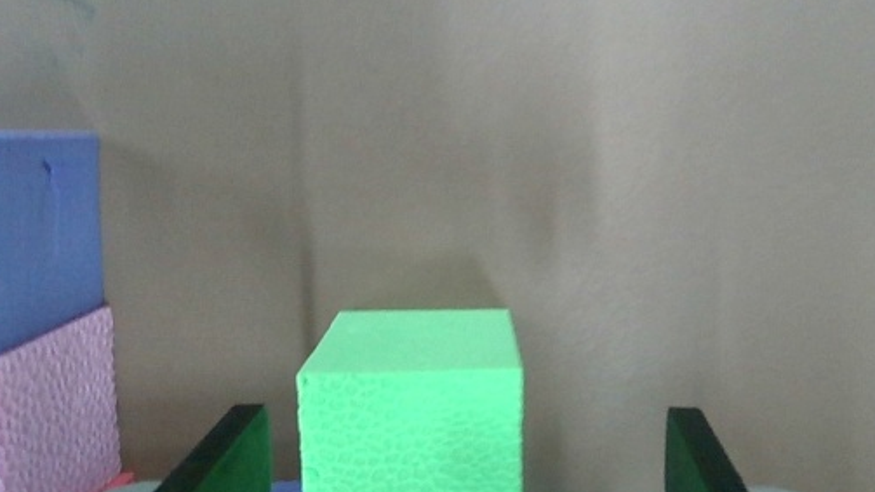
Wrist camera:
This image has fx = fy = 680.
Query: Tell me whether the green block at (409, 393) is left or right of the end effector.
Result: Left.
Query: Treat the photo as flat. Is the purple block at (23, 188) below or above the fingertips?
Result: Above.
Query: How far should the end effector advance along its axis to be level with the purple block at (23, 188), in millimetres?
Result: ~30 mm.
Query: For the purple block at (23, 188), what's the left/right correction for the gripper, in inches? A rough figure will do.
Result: 5 in left.
